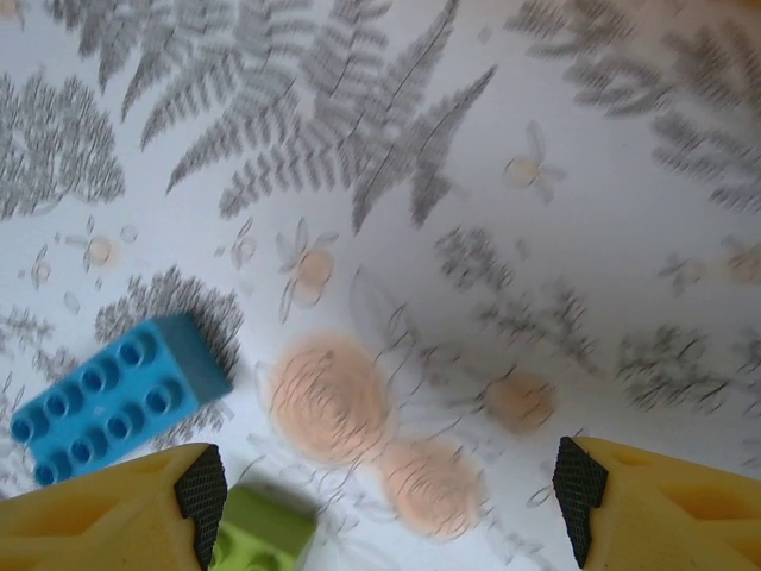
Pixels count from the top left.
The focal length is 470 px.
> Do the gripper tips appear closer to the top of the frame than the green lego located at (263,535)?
Yes.
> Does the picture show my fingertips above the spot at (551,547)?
Yes.
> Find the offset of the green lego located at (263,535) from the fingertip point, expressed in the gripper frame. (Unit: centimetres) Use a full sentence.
The move that takes the tool tip to the green lego located at (263,535), in its own frame, is 3.6 cm to the left, 5.2 cm down and 2.2 cm forward.
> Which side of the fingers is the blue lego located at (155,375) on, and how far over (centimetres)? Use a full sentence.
The lateral offset of the blue lego located at (155,375) from the gripper fingertips is 6.9 cm to the left.
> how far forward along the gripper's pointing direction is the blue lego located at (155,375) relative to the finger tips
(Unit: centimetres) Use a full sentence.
The fingertips would draw even with the blue lego located at (155,375) after a forward move of 4.5 cm.
